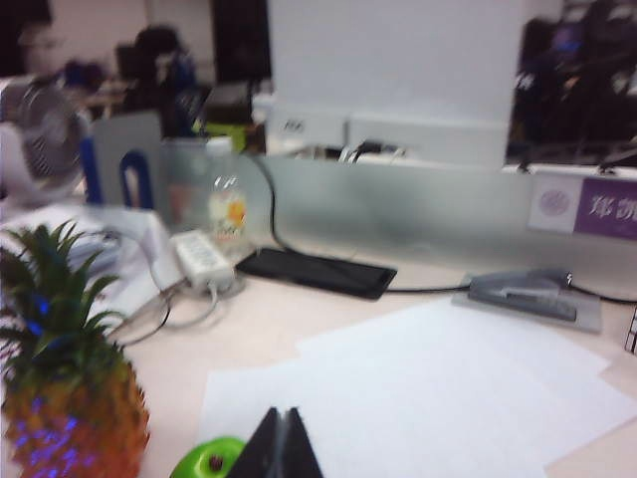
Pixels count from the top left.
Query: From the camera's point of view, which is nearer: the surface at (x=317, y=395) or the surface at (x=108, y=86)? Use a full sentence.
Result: Between the surface at (x=317, y=395) and the surface at (x=108, y=86), the one more in the foreground is the surface at (x=317, y=395).
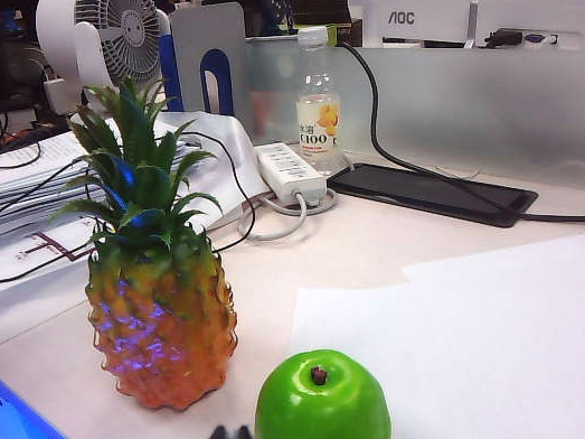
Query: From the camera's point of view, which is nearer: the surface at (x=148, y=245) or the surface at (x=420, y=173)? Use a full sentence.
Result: Between the surface at (x=148, y=245) and the surface at (x=420, y=173), the one more in the foreground is the surface at (x=148, y=245).
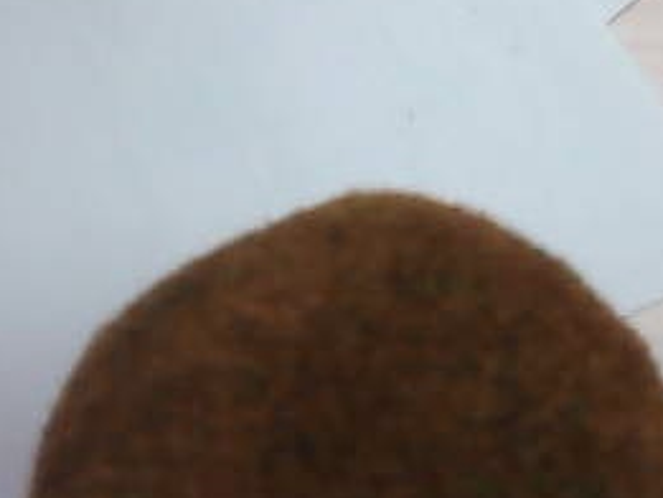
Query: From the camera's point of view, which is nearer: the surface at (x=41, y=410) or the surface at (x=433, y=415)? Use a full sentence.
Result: Between the surface at (x=41, y=410) and the surface at (x=433, y=415), the one more in the foreground is the surface at (x=433, y=415).
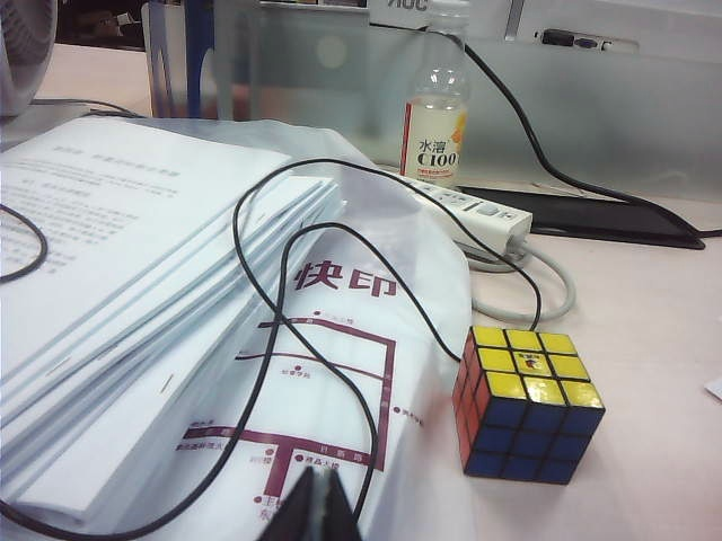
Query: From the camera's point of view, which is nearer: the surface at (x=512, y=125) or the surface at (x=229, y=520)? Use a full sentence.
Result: Between the surface at (x=512, y=125) and the surface at (x=229, y=520), the one more in the foreground is the surface at (x=229, y=520).
